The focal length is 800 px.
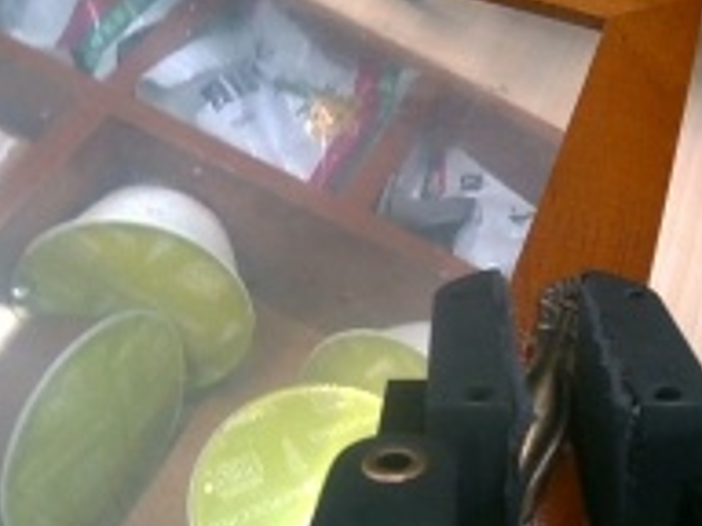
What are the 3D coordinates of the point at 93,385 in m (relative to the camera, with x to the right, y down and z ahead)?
(-0.045, 0.022, 0.150)

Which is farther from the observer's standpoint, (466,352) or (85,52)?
(85,52)

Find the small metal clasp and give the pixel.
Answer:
[539, 381]

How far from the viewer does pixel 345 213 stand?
18.4 centimetres

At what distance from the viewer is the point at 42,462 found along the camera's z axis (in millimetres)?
136

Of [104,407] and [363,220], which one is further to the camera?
[363,220]

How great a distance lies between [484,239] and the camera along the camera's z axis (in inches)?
6.93

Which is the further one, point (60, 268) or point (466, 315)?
point (60, 268)

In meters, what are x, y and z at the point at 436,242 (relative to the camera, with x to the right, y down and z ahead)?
(0.020, -0.004, 0.177)

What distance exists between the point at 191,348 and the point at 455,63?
0.106 meters

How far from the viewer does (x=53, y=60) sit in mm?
210

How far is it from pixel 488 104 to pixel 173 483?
0.122 meters

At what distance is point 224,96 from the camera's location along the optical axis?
8.13 inches

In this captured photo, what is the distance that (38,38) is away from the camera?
0.702ft

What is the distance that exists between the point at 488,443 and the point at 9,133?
0.507 ft

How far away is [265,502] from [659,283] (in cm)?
20.5

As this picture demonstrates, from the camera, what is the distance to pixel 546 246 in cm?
16.6

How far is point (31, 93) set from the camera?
20.3 centimetres
